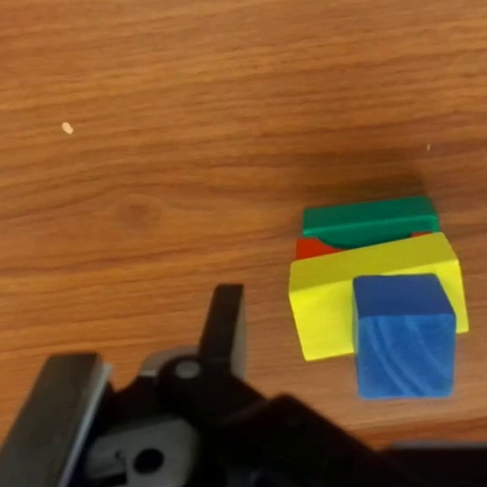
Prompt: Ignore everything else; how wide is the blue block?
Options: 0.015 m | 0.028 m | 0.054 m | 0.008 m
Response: 0.028 m

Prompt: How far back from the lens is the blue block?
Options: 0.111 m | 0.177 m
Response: 0.177 m

